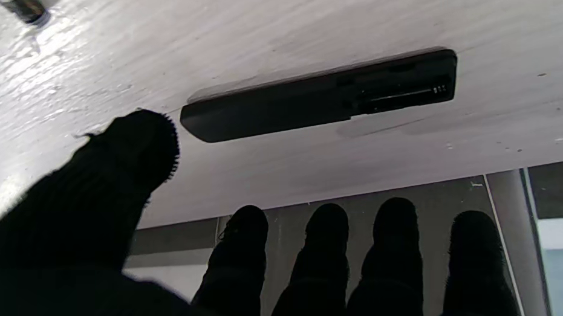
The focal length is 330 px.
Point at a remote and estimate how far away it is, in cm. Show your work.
Pixel: (318, 97)
Endpoints: (186, 128), (455, 71)
Span in the image = sqrt((455 - 186)^2 + (128 - 71)^2) = 275 px
Actual span: about 14.6 cm
Distance = focal length * actual span / span in the image = 330 * 14.6 / 275 = 17.5 cm
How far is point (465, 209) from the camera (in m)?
0.346
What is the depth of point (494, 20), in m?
0.135
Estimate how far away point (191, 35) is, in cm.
13.9
